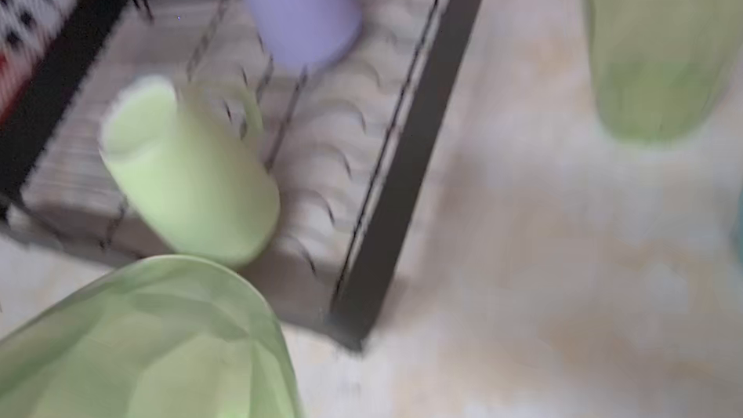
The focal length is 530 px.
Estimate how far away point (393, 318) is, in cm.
33.9
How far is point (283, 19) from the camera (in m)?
0.40
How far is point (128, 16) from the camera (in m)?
0.61
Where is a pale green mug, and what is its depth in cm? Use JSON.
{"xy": [199, 189], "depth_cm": 31.5}
